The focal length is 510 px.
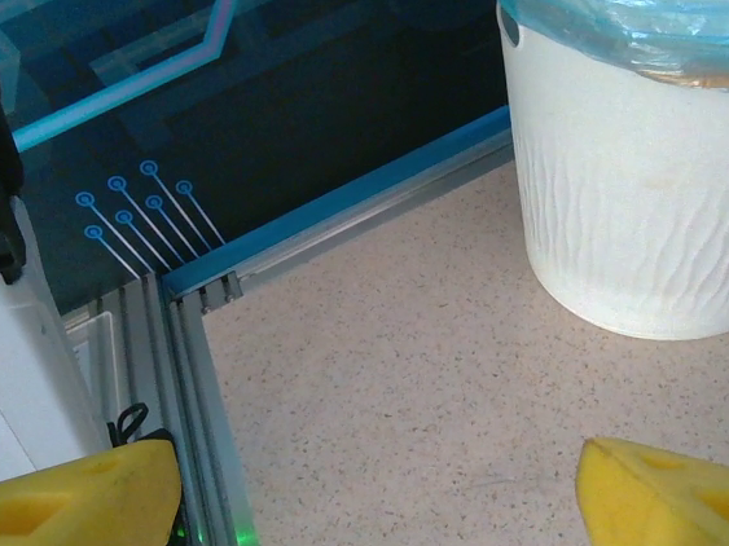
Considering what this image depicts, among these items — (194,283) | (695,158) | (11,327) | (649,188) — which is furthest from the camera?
(194,283)

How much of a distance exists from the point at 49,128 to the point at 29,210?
0.313 ft

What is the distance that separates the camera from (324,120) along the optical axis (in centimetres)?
56.9

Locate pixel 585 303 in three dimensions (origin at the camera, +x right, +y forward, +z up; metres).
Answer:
(0.184, 0.417, -0.025)

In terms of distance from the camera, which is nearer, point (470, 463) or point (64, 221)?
point (470, 463)

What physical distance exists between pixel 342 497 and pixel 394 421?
2.89 inches

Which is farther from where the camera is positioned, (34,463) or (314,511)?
(314,511)

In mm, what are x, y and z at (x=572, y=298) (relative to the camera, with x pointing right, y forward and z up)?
(178, 429, -22)

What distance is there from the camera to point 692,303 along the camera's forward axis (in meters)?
0.36

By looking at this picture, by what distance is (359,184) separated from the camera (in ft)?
2.09

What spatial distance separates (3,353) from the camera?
0.21m

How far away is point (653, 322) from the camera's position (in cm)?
39.1

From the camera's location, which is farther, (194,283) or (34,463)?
(194,283)

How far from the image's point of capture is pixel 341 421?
0.44 meters

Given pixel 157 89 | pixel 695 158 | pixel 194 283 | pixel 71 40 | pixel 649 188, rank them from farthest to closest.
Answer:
pixel 194 283, pixel 157 89, pixel 71 40, pixel 649 188, pixel 695 158

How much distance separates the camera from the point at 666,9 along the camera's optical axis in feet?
0.65

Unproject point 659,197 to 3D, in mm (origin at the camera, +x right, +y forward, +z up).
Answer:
(167, 284, 43)

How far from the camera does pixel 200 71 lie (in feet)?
1.58

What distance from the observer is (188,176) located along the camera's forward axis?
0.55m

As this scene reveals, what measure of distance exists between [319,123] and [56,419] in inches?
16.34

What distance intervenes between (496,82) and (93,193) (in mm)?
478

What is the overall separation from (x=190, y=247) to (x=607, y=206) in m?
0.47

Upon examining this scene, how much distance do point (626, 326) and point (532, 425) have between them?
0.367 feet
